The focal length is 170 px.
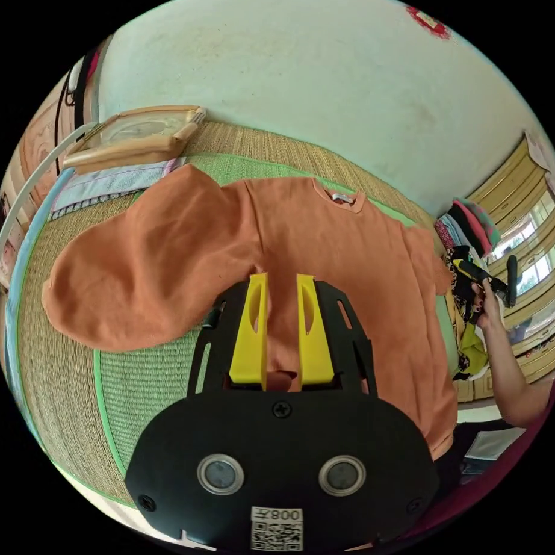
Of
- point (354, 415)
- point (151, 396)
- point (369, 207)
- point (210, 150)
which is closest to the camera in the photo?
point (354, 415)

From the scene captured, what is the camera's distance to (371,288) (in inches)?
12.75

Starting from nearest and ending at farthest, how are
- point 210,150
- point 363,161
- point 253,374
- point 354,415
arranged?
point 354,415
point 253,374
point 210,150
point 363,161

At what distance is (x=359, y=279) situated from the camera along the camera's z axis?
32.3 cm

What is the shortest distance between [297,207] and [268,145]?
32.0 centimetres

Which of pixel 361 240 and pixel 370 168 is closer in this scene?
pixel 361 240

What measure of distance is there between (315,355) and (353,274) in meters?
0.292

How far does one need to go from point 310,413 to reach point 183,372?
201mm

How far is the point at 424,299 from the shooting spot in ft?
1.222

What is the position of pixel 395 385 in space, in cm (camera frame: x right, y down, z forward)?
(23.1, 21.0, 23.9)

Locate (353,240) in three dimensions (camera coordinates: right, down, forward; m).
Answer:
(0.179, -0.088, 0.370)

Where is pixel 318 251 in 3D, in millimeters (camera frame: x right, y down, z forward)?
(78, -50, 316)

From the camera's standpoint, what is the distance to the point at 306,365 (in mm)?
65

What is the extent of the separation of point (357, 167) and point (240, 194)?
0.698 metres

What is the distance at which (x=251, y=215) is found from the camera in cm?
27.5

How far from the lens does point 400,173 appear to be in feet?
2.332

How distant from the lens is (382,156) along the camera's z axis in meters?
0.628

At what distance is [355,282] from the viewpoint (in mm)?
316

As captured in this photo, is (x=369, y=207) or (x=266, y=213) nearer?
(x=266, y=213)

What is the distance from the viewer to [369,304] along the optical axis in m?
0.302

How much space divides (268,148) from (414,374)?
736mm

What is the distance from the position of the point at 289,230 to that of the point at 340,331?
257 mm
